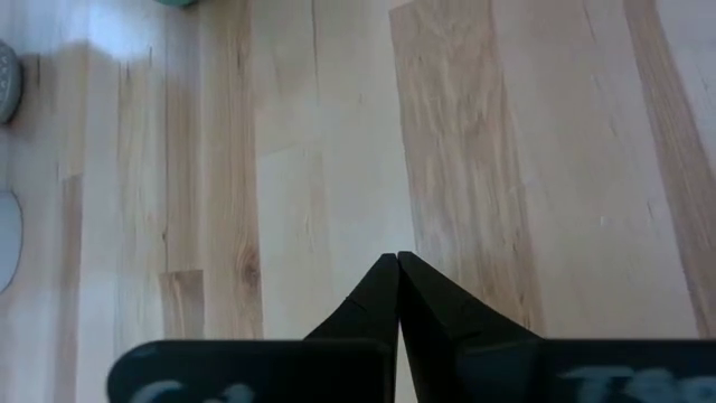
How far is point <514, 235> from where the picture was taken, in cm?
Roughly 14.0 centimetres
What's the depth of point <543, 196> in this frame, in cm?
Roughly 13.7 centimetres
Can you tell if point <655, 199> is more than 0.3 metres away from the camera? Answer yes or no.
No
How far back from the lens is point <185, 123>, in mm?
Roughly 235 millimetres
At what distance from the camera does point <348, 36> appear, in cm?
Roughly 18.4 centimetres
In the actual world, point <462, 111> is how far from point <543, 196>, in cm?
Roughly 4.8 centimetres
